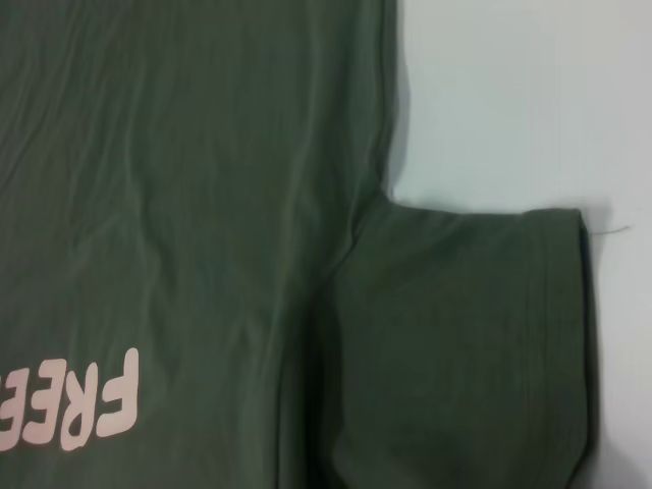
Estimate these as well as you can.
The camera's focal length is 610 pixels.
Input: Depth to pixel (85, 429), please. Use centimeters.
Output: 36.6 cm
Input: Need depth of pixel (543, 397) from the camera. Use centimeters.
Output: 21.5 cm
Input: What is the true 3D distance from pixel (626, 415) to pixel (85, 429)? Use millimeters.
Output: 296 mm
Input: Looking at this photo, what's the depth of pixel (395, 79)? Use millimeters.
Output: 306 mm
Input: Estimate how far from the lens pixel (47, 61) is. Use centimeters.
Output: 56.7 cm
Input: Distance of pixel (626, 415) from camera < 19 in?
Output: Yes
